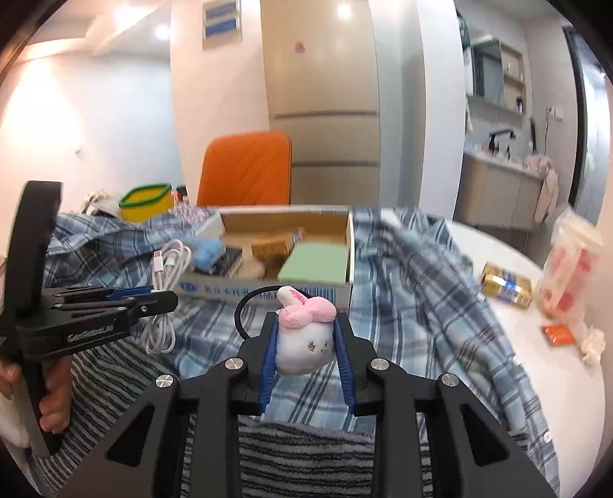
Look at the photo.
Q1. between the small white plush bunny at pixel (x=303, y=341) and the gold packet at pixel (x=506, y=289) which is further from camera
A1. the gold packet

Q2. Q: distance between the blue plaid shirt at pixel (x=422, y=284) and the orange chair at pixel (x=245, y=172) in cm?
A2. 53.8 cm

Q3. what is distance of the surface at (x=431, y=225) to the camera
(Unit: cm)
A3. 39.8 cm

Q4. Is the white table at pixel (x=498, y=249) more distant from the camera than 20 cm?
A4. yes

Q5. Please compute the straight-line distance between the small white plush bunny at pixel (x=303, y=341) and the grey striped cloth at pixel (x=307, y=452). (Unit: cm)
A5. 7.7 cm

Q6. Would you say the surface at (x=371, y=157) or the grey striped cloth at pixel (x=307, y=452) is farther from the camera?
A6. the surface at (x=371, y=157)

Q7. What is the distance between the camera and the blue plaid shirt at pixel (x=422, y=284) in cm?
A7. 26.5 cm

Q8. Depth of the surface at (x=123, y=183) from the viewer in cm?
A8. 221.2 cm

